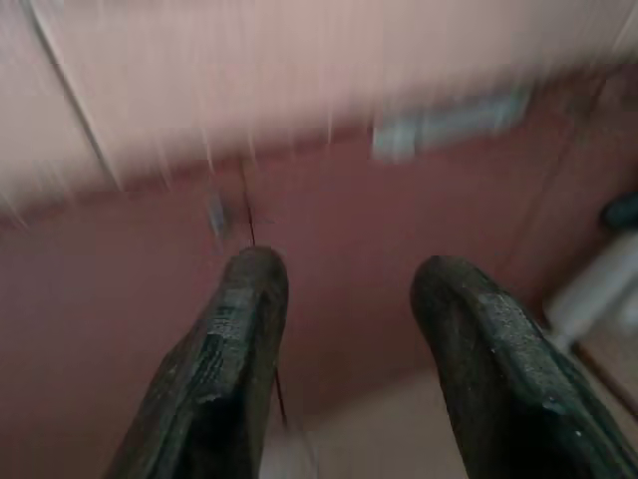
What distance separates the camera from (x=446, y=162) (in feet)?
1.137

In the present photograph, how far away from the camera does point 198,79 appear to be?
160 mm

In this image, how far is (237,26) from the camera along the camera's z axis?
0.495 ft

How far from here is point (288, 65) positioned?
170 millimetres

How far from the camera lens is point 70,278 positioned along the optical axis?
273 mm

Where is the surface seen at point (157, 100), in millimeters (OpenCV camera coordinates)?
(-65, -54, 160)

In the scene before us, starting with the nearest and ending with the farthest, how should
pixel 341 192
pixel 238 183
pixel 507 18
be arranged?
pixel 507 18, pixel 238 183, pixel 341 192

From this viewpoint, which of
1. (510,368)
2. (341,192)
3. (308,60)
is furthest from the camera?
(341,192)

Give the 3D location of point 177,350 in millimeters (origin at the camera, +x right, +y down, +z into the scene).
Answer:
(-23, 18, 65)

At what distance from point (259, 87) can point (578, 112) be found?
337 mm

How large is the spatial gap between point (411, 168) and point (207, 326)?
29.2cm

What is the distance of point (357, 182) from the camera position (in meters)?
0.321

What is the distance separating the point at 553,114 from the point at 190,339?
1.297ft

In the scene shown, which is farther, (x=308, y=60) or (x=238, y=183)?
(x=238, y=183)

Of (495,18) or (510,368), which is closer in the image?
(510,368)

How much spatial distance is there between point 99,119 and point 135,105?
1.5 centimetres

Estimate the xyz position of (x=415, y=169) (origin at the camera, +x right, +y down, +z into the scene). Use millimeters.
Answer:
(79, -57, 337)

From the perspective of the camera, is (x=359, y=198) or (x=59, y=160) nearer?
(x=59, y=160)

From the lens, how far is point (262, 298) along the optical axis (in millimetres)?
74

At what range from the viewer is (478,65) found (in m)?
0.210

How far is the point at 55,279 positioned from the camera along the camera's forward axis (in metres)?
0.268

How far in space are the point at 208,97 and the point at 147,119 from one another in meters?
0.027
